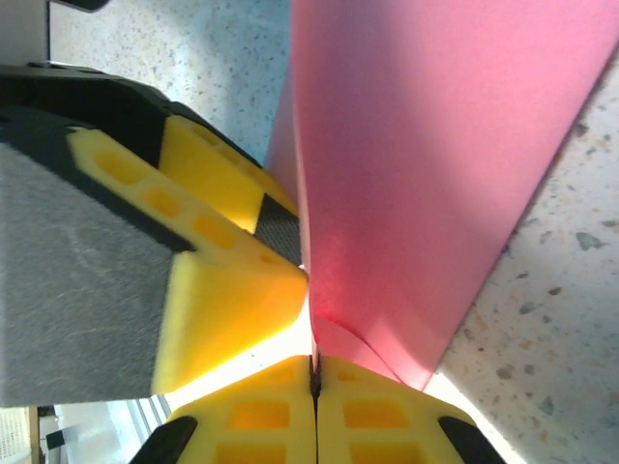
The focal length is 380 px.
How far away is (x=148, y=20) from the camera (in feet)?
0.76

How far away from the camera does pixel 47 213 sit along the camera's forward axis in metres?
0.06

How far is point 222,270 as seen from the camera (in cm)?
7.4

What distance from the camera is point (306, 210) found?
13.0cm

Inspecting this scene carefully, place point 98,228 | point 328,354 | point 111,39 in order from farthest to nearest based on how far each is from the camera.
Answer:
point 111,39 → point 328,354 → point 98,228

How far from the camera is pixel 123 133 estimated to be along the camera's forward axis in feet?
0.40

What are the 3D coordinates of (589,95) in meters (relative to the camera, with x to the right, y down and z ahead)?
(0.052, -0.026, 0.070)

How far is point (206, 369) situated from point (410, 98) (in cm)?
8.3

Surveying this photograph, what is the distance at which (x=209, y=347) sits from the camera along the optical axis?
0.266ft

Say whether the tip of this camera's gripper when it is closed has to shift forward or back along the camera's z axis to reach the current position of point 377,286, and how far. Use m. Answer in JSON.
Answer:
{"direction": "forward", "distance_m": 0.018}

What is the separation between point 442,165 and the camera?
3.66 inches

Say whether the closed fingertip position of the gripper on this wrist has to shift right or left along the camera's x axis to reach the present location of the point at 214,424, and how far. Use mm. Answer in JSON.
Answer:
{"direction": "left", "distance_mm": 17}

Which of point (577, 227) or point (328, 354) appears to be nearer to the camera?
point (577, 227)

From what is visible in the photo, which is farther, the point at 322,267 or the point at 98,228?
the point at 322,267

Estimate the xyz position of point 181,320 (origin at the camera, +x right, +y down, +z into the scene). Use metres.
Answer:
(-0.025, 0.016, 0.073)

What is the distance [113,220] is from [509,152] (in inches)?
3.14

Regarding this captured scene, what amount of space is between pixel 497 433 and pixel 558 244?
47 mm

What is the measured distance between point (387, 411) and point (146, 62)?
0.25m

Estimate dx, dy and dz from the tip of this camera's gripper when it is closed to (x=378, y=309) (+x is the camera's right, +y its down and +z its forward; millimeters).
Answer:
(19, -13, 18)

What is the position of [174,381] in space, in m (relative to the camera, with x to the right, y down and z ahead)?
(-0.028, 0.030, 0.078)

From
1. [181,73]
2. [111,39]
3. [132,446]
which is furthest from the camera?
[132,446]

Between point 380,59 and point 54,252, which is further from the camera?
point 380,59

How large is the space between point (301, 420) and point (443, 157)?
0.07m

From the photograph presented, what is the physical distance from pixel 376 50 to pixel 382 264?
2.36 inches

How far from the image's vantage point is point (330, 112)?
0.394 feet

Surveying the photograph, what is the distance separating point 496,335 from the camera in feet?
0.28

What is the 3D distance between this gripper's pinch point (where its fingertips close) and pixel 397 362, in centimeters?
2.8
